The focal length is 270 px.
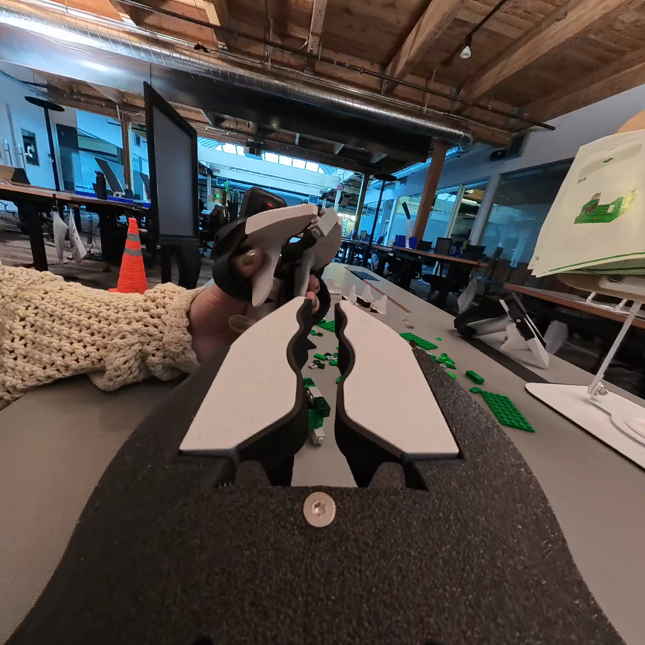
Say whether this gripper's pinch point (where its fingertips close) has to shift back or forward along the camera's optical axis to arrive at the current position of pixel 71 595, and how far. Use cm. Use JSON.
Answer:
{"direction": "back", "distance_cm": 10.1}

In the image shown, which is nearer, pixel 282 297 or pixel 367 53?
pixel 282 297

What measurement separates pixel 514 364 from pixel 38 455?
0.587 m

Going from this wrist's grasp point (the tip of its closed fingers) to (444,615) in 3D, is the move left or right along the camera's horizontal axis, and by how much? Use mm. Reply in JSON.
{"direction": "right", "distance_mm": 17}

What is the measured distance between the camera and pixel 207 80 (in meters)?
4.082

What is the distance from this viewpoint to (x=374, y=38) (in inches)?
145.17

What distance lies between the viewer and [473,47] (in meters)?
3.539

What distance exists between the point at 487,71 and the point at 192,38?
4.202m

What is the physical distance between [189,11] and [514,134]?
536.5cm

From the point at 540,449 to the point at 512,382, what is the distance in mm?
152

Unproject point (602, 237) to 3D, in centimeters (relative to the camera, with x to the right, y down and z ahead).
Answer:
(29.9, -9.1, 28.9)

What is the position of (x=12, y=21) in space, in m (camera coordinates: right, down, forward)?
(-3.868, -3.759, 3.378)

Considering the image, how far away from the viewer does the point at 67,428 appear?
0.630 feet

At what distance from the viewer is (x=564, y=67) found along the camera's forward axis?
3.586 meters

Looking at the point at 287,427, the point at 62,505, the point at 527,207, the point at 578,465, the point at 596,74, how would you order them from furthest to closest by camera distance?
the point at 527,207
the point at 596,74
the point at 578,465
the point at 62,505
the point at 287,427

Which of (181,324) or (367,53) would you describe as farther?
(367,53)

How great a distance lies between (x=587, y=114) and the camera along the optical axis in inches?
143.64

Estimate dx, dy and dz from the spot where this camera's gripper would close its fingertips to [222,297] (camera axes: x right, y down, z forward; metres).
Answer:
(-0.079, -0.010, 0.071)

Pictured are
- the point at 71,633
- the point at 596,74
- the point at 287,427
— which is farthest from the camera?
the point at 596,74

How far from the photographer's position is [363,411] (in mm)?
73

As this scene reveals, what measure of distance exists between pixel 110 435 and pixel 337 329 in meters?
0.191

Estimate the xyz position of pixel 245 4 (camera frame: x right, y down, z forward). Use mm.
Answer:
(-976, -4026, 3426)

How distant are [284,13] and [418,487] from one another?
17.525ft

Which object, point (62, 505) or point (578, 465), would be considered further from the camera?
point (578, 465)

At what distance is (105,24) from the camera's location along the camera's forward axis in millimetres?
3491

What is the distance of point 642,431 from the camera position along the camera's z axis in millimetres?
303

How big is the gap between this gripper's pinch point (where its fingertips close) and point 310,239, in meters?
0.060
